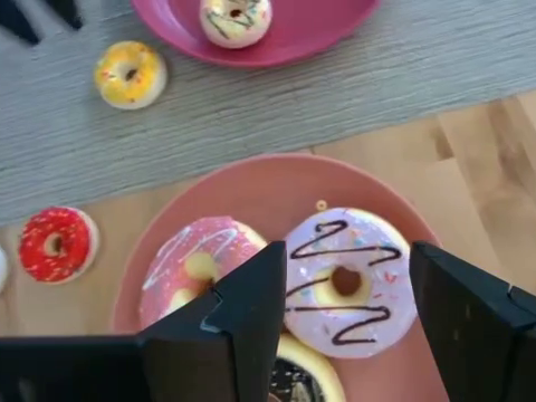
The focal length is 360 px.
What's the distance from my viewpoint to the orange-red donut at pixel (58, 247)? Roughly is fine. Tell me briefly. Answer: Measured from the camera, the orange-red donut at pixel (58, 247) is 23 centimetres away.
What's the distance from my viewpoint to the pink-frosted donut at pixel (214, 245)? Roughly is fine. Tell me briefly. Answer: Measured from the camera, the pink-frosted donut at pixel (214, 245) is 20 centimetres away.
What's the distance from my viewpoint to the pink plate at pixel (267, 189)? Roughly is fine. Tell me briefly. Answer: Measured from the camera, the pink plate at pixel (267, 189) is 23 centimetres away.
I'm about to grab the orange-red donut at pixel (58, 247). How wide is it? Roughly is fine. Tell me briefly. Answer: To grasp the orange-red donut at pixel (58, 247), the gripper must open about 5 centimetres.
